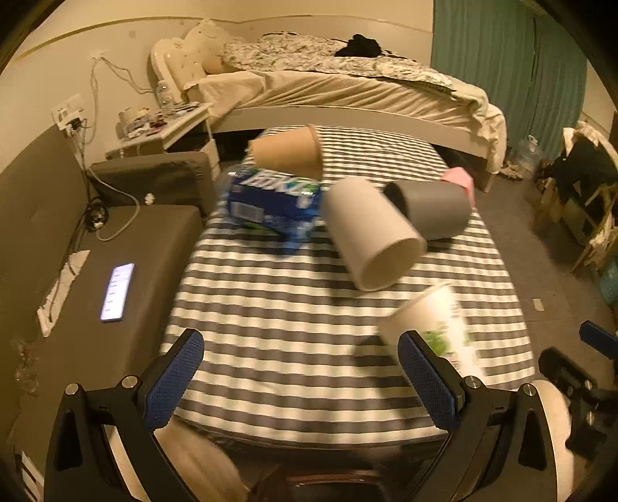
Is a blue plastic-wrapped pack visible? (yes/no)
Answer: Yes
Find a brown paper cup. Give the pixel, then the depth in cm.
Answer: <287, 153>, 27.4 cm
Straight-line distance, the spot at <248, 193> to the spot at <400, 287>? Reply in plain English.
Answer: A string stretched from the spot at <248, 193> to the spot at <400, 287> would measure 18.0 cm.
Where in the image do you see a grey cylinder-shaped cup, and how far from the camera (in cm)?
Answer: <432, 206>, 21.2 cm
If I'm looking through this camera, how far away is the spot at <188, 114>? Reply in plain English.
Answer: The depth of the spot at <188, 114> is 86.2 cm.
